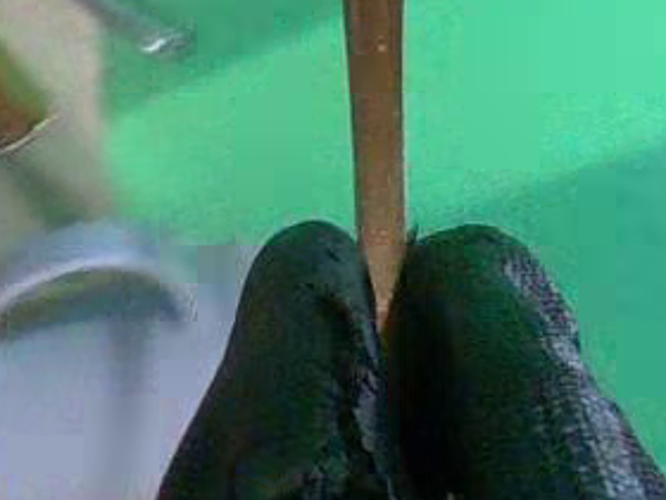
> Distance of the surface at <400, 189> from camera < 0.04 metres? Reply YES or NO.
NO
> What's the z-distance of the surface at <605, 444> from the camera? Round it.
about 6 centimetres
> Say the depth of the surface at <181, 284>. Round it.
about 22 centimetres
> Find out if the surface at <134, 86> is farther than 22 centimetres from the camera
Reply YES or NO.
YES
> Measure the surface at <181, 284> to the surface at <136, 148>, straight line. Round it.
about 13 centimetres
